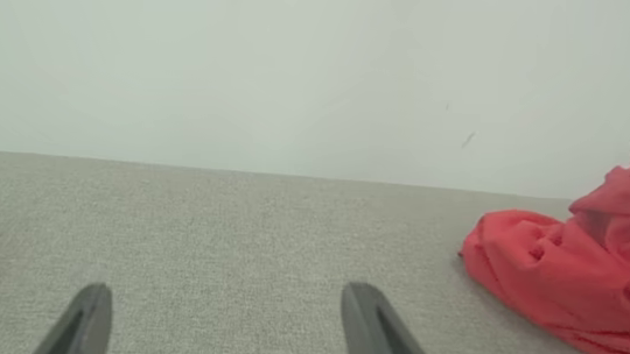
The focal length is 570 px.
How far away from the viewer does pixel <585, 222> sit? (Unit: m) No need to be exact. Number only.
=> 0.31
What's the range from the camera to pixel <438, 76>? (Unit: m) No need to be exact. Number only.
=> 0.66
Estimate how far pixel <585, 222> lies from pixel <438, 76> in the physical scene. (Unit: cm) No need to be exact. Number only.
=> 37
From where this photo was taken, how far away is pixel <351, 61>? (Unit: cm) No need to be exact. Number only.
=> 64
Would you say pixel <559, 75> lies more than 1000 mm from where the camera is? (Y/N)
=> N
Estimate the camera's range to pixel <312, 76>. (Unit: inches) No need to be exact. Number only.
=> 25
